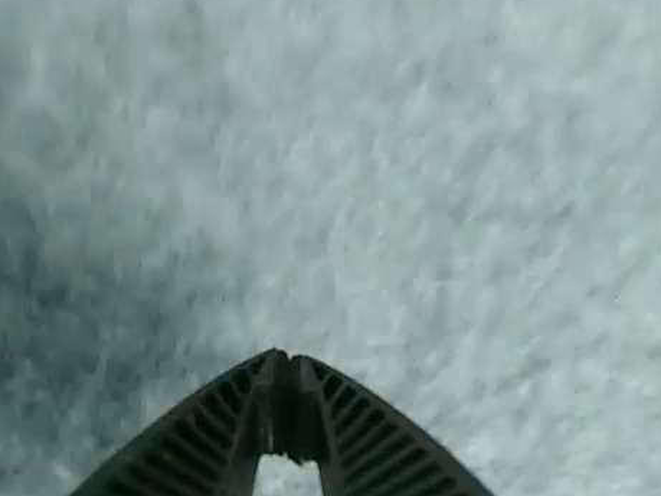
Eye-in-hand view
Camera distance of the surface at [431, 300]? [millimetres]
165 mm

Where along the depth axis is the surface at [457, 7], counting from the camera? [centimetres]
18.0 cm

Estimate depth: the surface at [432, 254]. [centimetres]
16.8 cm

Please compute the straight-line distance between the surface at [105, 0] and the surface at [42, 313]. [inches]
3.2 in

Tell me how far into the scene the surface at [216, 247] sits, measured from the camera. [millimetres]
161 mm

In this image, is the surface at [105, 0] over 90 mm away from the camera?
Yes

